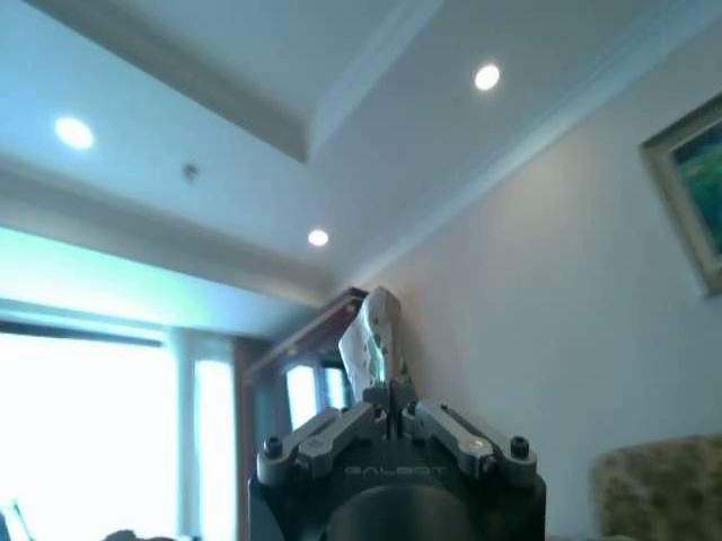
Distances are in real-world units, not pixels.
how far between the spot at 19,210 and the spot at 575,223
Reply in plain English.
The estimated distance from the spot at 575,223 to the spot at 19,210 is 2.57 metres.
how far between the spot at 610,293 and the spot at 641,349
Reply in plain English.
The estimated distance from the spot at 641,349 to the spot at 610,293 is 0.20 metres.
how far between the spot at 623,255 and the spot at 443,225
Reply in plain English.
The estimated distance from the spot at 443,225 to the spot at 623,255 is 0.90 metres.
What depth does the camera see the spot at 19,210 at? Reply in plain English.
The z-distance from the camera to the spot at 19,210 is 1.68 metres.
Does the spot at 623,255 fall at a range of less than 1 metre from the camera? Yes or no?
no
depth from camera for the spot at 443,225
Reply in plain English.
The camera is separated from the spot at 443,225 by 2.17 metres.
